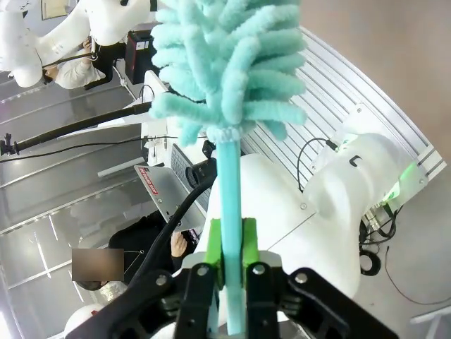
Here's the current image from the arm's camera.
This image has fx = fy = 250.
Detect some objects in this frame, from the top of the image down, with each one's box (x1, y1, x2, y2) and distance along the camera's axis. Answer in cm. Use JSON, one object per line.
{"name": "black box", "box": [125, 30, 159, 85], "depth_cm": 197.9}
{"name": "silver laptop", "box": [135, 165, 205, 234], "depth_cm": 108.2}

